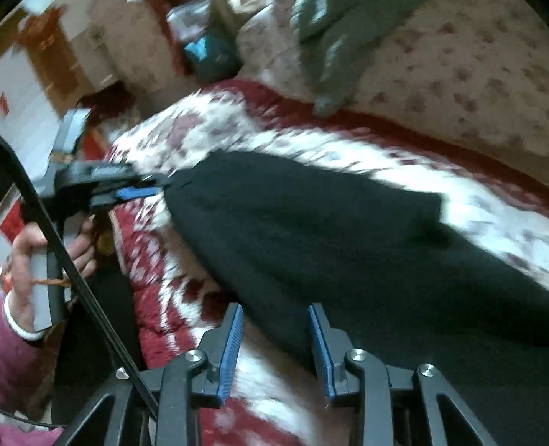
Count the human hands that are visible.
One human hand is visible.
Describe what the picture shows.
A dark piece of fabric lies across a red and white patterned cover, with gripper jaws at the bottom edge and a person's hand holding another gripper device at the left.
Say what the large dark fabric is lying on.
The dark fabric is lying on a red and white patterned cover.
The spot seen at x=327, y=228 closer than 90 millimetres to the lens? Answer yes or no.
No.
